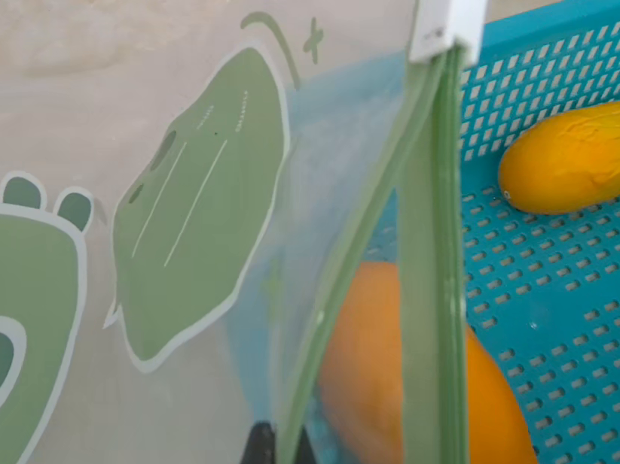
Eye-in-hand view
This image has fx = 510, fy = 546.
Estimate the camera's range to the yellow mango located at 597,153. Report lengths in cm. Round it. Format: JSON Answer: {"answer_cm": 30}
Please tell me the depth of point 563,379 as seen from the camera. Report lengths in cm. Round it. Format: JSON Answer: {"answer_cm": 30}
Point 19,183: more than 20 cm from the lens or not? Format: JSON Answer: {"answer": true}
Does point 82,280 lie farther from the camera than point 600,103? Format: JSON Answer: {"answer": false}
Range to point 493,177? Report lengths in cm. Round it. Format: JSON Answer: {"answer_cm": 34}
